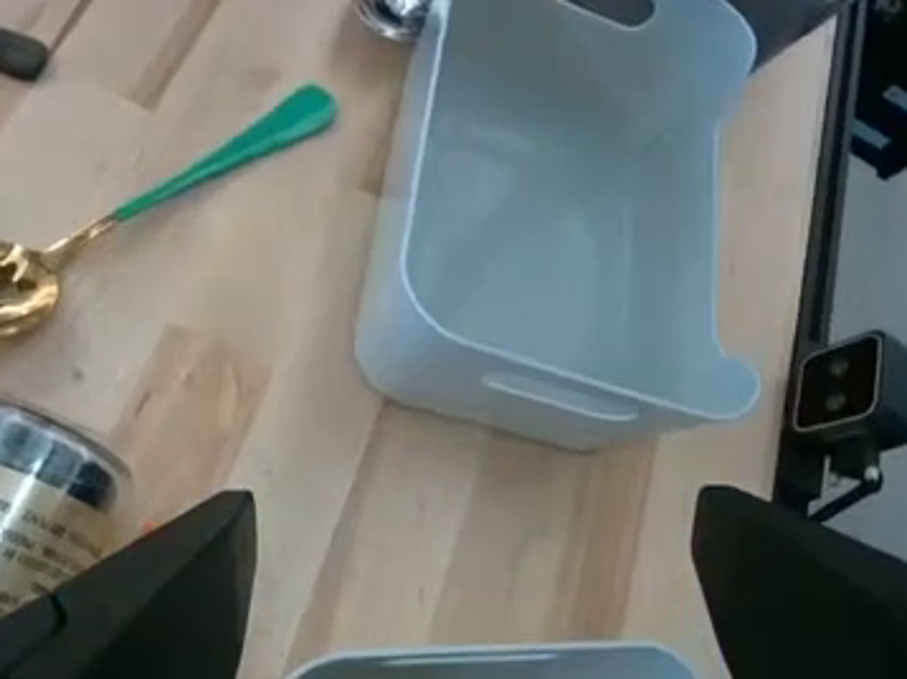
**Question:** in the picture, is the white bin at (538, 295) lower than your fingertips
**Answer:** no

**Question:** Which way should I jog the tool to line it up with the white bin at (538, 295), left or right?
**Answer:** right

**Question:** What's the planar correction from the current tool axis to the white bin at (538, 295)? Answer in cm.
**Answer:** 4.9 centimeters right / 3.4 centimeters down

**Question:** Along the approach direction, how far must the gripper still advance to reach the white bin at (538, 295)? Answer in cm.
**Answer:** 25.6 centimeters

